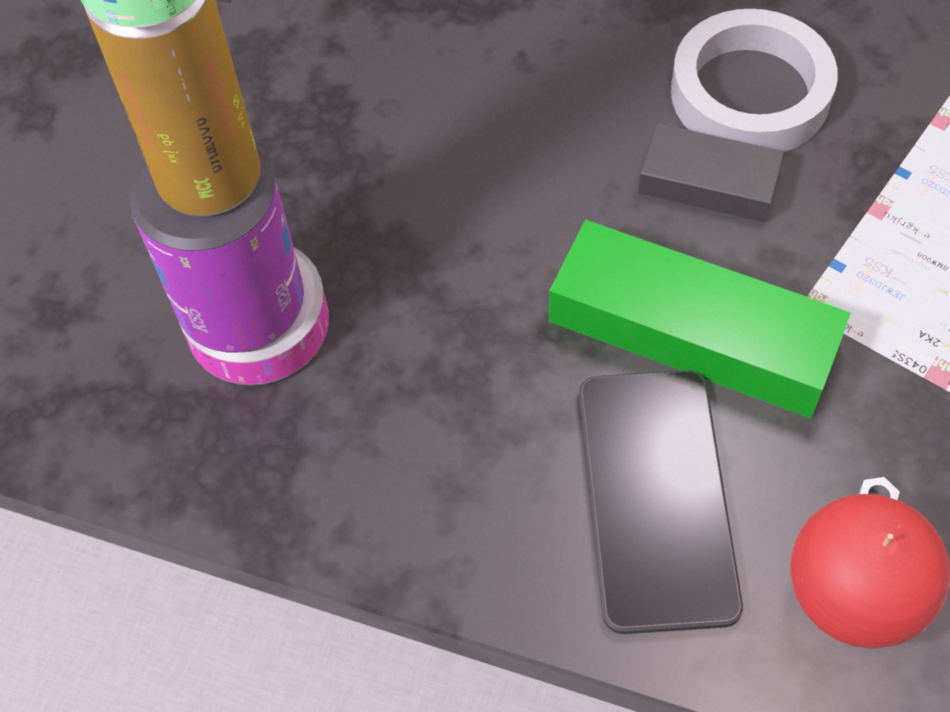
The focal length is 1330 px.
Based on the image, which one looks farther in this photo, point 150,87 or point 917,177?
point 917,177

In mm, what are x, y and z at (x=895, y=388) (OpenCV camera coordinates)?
(242, 18, 766)

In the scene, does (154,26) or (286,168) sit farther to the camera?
(286,168)

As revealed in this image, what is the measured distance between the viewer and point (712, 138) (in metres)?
0.833

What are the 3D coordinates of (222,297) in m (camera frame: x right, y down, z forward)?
(-0.132, -0.031, 0.697)

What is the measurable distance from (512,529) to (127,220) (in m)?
0.321

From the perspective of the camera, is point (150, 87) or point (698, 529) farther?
point (698, 529)

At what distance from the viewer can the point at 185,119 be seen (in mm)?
596

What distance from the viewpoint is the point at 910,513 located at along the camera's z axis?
66.0cm

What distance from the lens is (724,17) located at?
879 mm

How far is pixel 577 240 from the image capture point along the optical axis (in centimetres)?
78.3

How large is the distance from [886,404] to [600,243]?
0.188m

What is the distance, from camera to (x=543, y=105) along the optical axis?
878 millimetres

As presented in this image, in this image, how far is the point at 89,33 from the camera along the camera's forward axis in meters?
0.923

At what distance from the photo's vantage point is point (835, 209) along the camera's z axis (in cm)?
82.9

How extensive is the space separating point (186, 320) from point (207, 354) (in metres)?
0.034

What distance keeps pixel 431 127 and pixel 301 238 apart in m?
0.118
